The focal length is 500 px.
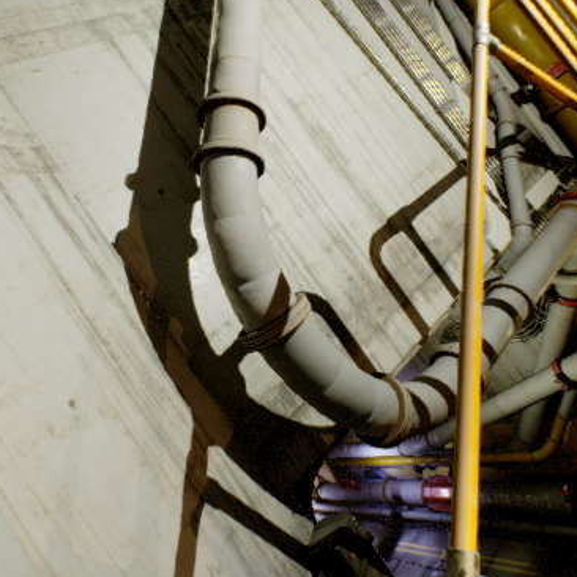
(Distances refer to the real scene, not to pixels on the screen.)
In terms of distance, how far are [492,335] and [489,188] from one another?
9.21 ft

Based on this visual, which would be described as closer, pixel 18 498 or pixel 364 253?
pixel 18 498

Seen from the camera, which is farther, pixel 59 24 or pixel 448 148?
pixel 448 148

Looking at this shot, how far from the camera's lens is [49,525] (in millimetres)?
2938

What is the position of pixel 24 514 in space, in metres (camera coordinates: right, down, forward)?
(-1.42, 1.18, 2.85)

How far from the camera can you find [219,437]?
4547mm

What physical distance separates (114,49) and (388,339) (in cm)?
454

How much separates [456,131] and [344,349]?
432cm

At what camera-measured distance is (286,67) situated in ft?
21.4

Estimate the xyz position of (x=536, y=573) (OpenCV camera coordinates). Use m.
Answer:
(5.51, 6.19, 12.51)

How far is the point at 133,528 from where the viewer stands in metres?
3.38

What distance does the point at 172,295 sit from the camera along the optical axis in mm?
4841

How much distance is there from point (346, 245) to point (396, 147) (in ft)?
6.65

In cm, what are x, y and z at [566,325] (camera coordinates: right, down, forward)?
(567, 66, 1073)

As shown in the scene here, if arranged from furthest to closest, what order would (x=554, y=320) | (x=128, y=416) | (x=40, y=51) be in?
(x=554, y=320)
(x=40, y=51)
(x=128, y=416)

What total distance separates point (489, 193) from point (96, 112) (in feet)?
18.8

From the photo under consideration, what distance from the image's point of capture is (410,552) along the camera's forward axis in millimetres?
15840

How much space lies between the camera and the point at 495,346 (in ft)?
19.7

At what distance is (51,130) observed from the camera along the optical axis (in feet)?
15.3

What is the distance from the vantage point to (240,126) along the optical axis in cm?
422

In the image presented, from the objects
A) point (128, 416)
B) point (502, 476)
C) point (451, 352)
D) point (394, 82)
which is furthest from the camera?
point (502, 476)

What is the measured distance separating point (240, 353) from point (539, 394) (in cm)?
885

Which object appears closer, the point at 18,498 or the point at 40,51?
the point at 18,498
